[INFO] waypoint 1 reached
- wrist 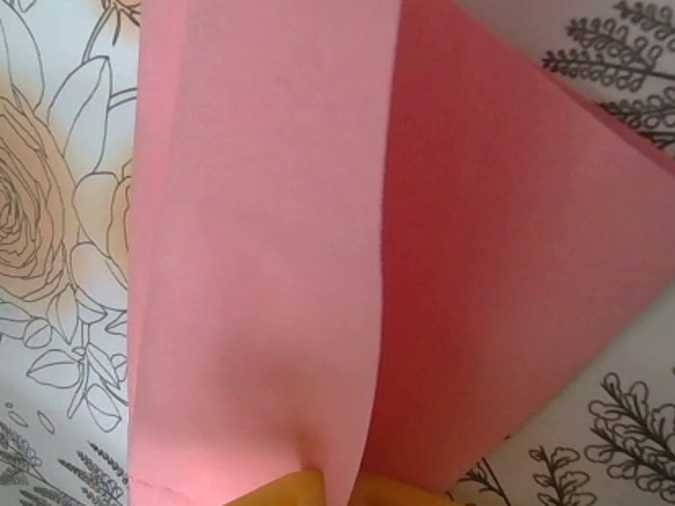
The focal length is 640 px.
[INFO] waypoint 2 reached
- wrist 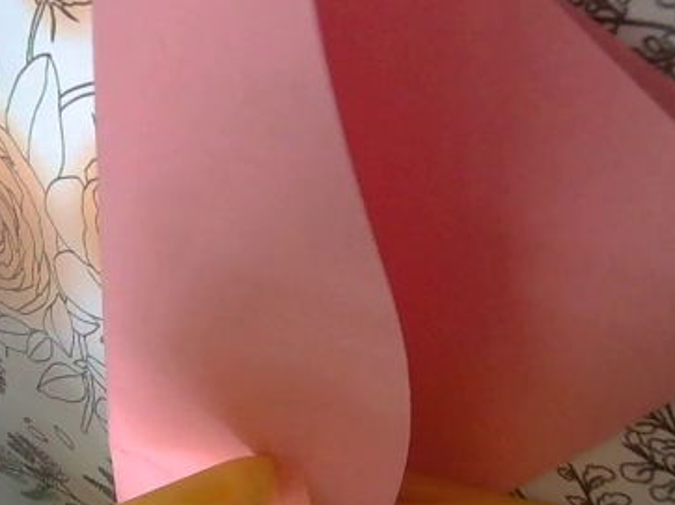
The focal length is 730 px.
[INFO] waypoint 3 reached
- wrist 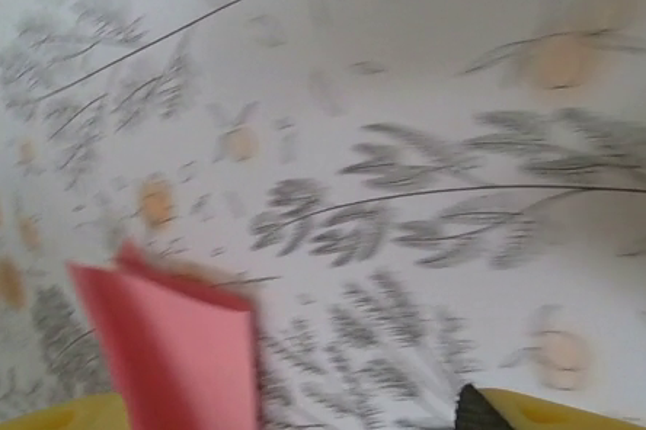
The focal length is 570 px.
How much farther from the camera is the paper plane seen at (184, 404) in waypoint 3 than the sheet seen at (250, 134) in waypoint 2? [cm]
13 centimeters.
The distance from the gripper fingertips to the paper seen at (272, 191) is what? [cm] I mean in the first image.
5 centimeters.
